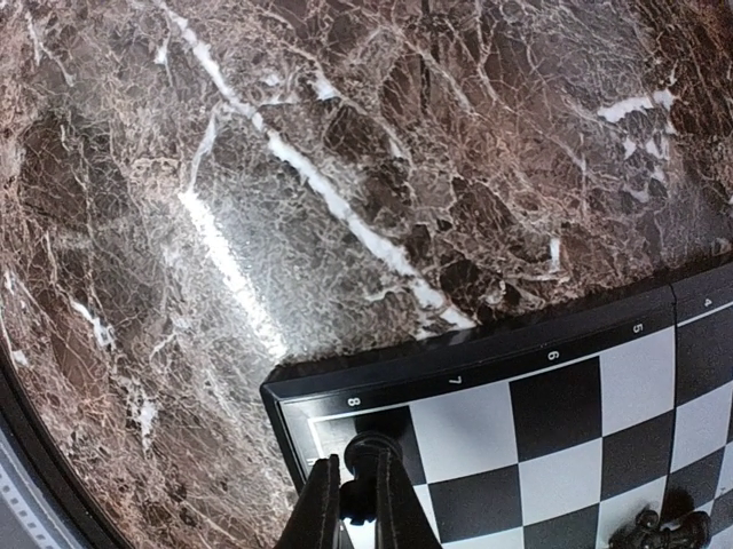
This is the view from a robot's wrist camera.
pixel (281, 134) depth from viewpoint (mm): 125
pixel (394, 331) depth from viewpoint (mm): 130
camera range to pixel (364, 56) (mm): 119
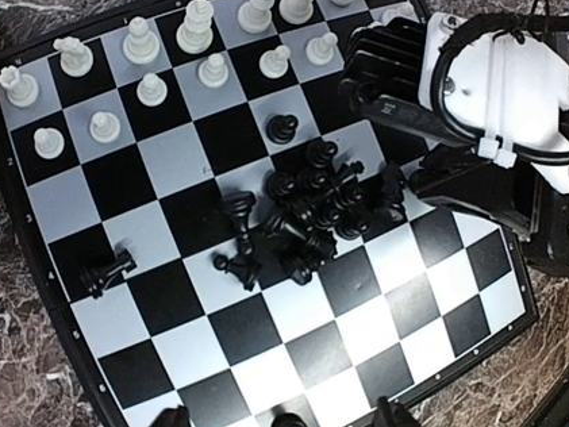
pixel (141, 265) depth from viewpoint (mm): 228
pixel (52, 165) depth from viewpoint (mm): 218
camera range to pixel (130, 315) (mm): 226
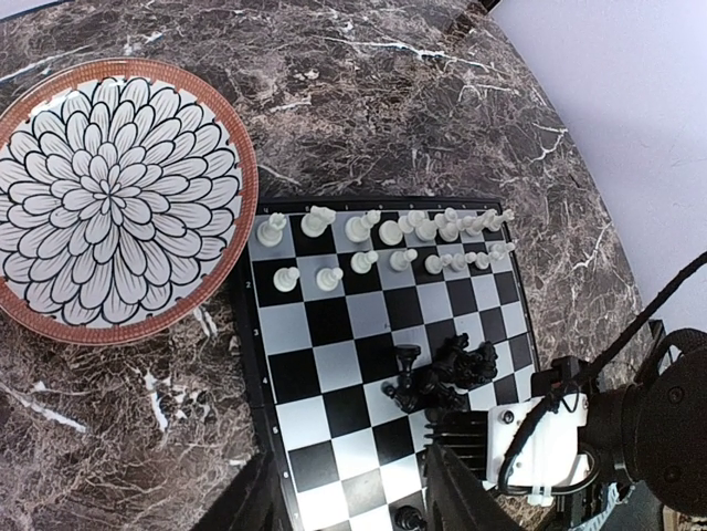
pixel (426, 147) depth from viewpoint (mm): 372
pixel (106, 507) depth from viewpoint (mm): 179
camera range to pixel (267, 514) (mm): 80
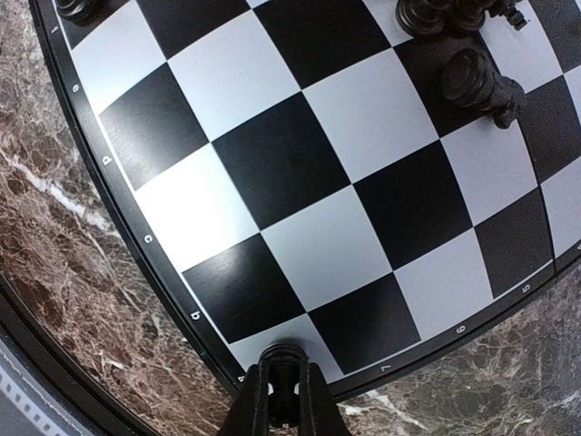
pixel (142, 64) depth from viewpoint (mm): 87
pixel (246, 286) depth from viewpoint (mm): 100
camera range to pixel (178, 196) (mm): 96
